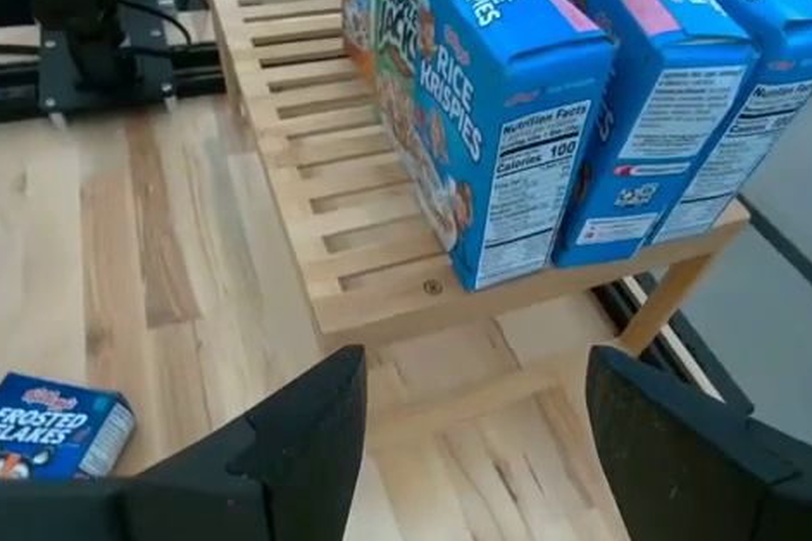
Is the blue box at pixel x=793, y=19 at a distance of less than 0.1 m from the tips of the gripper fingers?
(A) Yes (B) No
(B)
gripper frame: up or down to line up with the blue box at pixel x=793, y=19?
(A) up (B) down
(A)
